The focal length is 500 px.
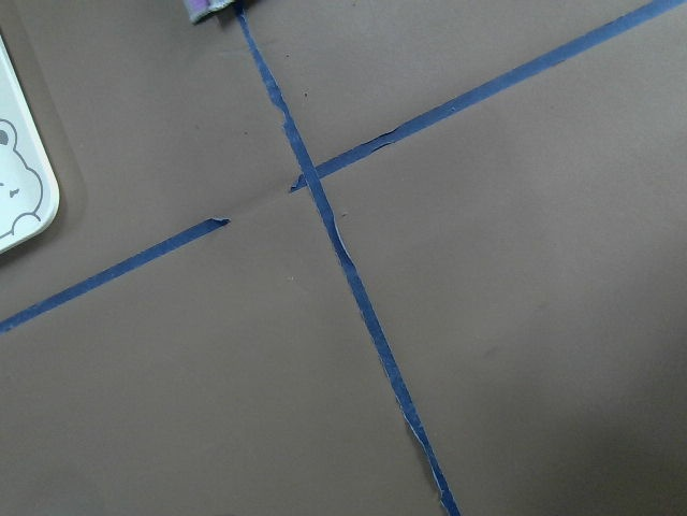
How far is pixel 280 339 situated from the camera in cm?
38.1

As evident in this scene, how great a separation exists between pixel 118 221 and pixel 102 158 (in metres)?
0.054

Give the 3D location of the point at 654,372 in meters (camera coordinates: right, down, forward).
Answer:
(0.207, 0.078, 0.331)

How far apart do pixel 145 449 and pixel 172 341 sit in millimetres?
93

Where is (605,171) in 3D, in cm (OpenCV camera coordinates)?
(17.7, -5.7, 33.6)

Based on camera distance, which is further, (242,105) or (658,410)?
(242,105)

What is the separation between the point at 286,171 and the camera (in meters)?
0.379

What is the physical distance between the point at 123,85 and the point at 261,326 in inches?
8.91

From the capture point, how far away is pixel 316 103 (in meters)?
0.374

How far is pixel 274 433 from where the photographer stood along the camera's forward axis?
0.383 metres

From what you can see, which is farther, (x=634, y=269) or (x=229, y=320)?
(x=229, y=320)

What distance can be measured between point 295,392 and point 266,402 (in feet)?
0.082

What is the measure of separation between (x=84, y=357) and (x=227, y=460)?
0.487 feet

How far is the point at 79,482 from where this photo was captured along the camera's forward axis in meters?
0.416

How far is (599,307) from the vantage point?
13.30 inches

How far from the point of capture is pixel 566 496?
0.343m

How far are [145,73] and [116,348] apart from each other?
0.739 ft

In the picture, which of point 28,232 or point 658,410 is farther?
point 28,232

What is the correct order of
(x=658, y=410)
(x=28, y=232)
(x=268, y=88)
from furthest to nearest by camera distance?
(x=28, y=232), (x=268, y=88), (x=658, y=410)

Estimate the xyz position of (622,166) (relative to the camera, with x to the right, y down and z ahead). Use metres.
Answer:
(0.187, -0.061, 0.334)

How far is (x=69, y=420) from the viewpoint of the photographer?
41.8 cm

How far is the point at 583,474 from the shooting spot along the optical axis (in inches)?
13.40

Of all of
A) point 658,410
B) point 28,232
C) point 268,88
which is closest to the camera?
point 658,410
